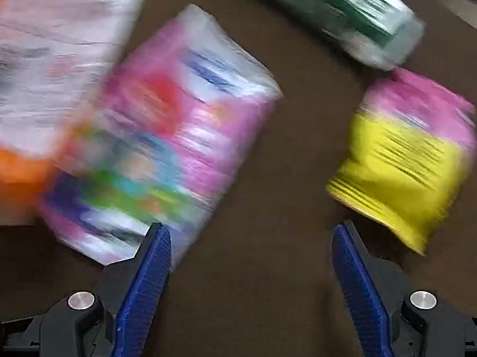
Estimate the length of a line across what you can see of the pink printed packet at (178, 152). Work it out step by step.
Physical size ~ 6.6 cm
Edges: (98, 108), (232, 182)
Size in pixels = sqrt((232 - 98)**2 + (182 - 108)**2) = 153 px
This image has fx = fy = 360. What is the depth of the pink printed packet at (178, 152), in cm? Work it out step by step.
Distance = focal length * physical size / size in pixels = 360 * 6.6 / 153 = 15.5 cm
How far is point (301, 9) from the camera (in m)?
0.23
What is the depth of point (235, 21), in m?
0.22
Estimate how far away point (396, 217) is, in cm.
14.1
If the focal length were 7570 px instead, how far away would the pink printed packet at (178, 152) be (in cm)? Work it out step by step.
Distance = focal length * physical size / size in pixels = 7570 * 6.6 / 153 = 326.5 cm
